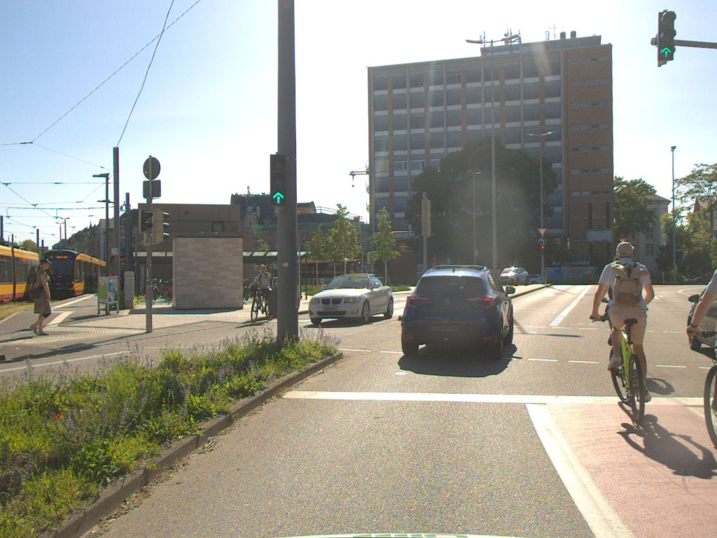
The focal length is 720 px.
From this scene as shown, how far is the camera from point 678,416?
7.77 meters

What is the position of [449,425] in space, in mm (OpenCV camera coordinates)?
(919, 1503, 7280)

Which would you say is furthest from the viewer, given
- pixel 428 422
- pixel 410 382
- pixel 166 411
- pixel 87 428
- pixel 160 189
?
pixel 160 189

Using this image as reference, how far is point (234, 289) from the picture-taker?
30066 millimetres

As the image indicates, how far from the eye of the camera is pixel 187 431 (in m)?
6.35

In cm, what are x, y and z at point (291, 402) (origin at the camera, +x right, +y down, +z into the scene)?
(-77, 148, 845)

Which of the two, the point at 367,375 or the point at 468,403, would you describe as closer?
the point at 468,403

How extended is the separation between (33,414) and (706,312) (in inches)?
231

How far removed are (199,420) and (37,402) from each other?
1.53 meters

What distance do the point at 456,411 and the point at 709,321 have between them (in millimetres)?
2853

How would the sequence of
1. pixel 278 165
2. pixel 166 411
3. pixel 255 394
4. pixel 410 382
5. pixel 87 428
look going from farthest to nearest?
1. pixel 278 165
2. pixel 410 382
3. pixel 255 394
4. pixel 166 411
5. pixel 87 428

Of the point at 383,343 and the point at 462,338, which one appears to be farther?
the point at 383,343

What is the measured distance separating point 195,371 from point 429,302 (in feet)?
15.3

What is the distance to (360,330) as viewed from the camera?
59.5ft

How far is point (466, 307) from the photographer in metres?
12.1

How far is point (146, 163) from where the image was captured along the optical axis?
2005 centimetres

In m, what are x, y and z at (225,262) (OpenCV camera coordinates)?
(-5.50, -0.27, 29.95)

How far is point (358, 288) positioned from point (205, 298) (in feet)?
33.3

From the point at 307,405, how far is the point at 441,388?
2069mm

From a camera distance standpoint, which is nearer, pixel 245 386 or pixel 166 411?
pixel 166 411

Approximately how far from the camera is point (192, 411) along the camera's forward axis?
6998 mm

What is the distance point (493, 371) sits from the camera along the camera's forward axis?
11.0 metres

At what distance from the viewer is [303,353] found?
11237mm
